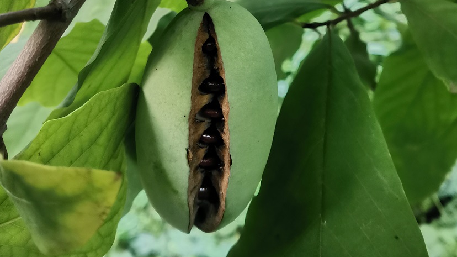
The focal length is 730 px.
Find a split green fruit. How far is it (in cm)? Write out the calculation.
Location: (206, 116)
Endpoints: (189, 231), (222, 1)
Span in pixels = √((222 − 189)² + (231 − 1)²) = 232 px
Actual span ≈ 9.3 cm
Depth = focal length × actual span ÷ span in pixels = 730 × 9.3 ÷ 232 = 29.3 cm
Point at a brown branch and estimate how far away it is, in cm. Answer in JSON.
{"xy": [383, 0], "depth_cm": 40.3}
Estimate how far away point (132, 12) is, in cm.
29.8
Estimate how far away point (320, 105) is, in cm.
35.3
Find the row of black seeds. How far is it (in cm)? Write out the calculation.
Location: (211, 130)
Endpoints: (202, 221), (213, 37)
Span in pixels = √((213 − 202)² + (221 − 37)²) = 184 px
Actual span ≈ 7.5 cm
Depth = focal length × actual span ÷ span in pixels = 730 × 7.5 ÷ 184 = 29.8 cm
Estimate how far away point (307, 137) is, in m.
0.347
